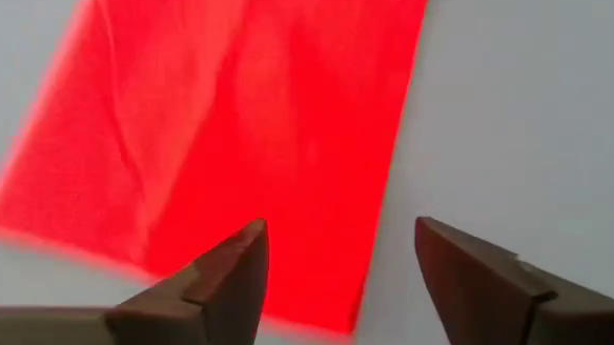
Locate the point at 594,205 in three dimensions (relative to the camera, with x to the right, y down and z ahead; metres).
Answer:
(0.168, 0.019, 0.195)

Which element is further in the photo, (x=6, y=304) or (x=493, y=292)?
(x=6, y=304)

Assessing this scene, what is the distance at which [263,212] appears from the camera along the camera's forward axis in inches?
7.92

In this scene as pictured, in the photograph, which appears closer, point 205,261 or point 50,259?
point 205,261

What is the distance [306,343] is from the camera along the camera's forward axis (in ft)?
0.587

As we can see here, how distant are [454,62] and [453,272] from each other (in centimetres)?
18.6

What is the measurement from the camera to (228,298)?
6.8cm

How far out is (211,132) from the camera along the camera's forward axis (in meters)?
0.217

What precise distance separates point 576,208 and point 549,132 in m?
0.049

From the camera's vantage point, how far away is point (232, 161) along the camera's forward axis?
211 mm

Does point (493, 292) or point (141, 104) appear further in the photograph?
point (141, 104)

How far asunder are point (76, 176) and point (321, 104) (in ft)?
0.526

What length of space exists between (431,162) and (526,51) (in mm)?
106

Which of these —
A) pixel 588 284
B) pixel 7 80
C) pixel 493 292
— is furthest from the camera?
pixel 7 80

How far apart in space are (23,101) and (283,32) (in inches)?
7.17

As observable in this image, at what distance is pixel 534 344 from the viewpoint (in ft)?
0.184

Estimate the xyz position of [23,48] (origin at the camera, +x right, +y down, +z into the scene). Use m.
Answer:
(-0.202, -0.088, 0.242)

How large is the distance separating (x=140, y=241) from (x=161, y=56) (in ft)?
0.409

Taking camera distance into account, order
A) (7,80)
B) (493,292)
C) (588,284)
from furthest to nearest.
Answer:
(7,80) > (588,284) > (493,292)

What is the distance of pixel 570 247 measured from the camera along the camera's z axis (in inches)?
7.42

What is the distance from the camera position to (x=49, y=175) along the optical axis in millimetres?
212

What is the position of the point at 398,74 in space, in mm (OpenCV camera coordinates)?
(61, -65, 225)

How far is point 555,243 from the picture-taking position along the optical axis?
0.190 metres
